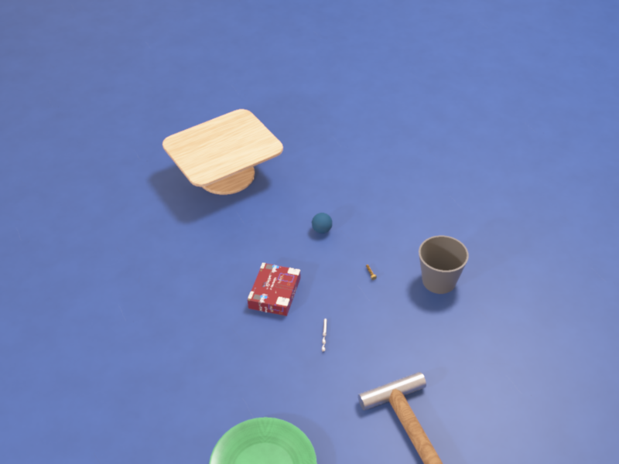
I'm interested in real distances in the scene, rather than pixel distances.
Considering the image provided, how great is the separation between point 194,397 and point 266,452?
0.520 feet

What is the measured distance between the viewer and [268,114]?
5.909 ft

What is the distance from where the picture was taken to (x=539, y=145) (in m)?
1.711

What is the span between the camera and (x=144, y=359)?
133.2 cm

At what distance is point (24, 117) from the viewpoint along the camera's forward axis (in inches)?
71.17

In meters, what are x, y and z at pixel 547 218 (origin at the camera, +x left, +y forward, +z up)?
(-0.472, 1.553, 0.027)

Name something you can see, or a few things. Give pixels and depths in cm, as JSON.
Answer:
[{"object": "ball", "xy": [322, 223], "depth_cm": 150.5}, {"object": "hammer", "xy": [403, 411], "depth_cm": 122.7}]

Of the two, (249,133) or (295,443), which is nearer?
(295,443)

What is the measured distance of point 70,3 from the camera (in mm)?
2165

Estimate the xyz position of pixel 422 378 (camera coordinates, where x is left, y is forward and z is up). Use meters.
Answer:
(-0.182, 1.268, -0.238)

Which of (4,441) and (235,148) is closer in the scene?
(4,441)

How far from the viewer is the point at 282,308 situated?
137.9 centimetres

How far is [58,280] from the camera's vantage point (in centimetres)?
146.0

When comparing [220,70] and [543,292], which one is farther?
[220,70]

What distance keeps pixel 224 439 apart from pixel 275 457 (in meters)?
0.084

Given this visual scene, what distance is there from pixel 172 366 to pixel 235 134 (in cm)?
52.9

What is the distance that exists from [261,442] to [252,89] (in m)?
0.939

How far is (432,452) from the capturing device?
117.6cm
